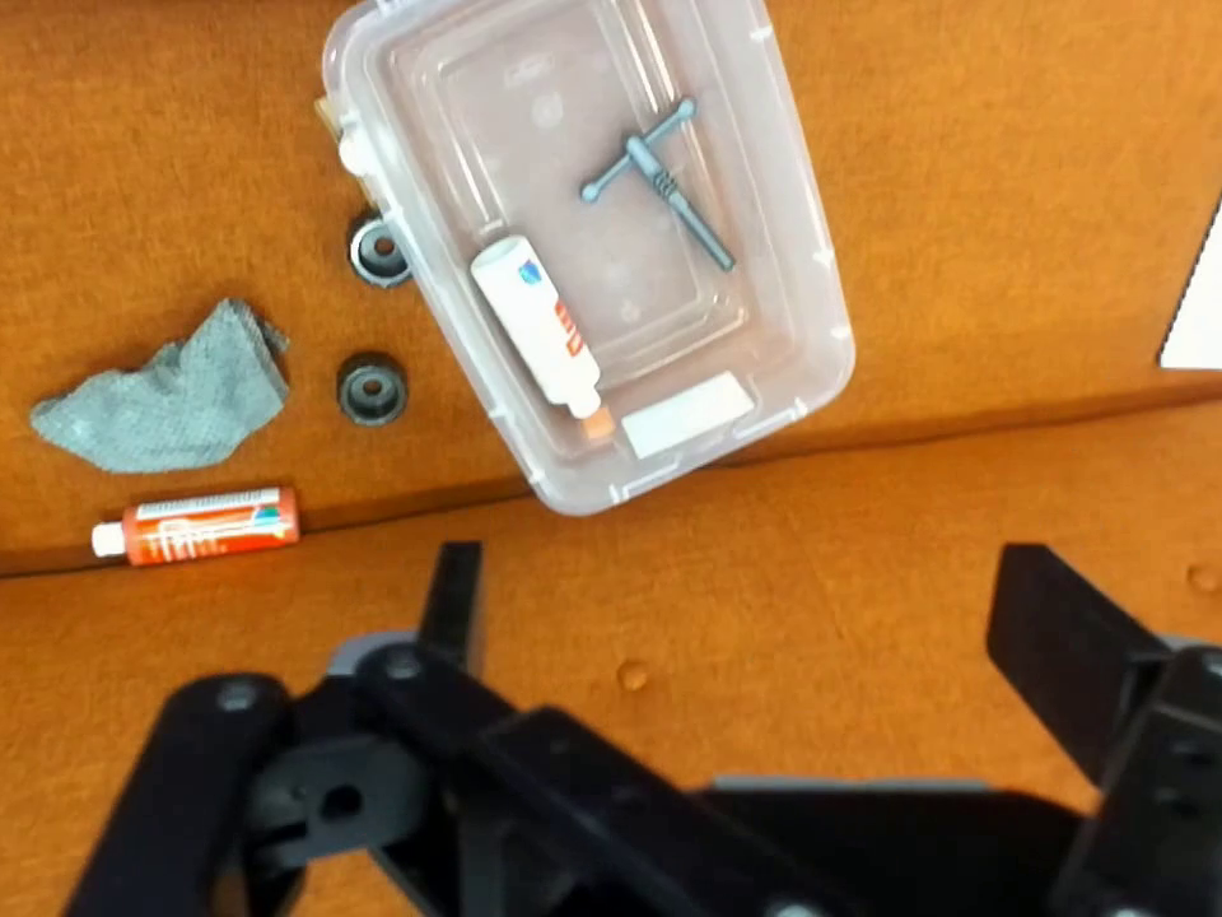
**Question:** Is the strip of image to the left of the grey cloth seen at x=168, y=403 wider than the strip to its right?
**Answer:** no

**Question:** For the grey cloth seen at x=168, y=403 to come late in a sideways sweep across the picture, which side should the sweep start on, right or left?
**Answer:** right

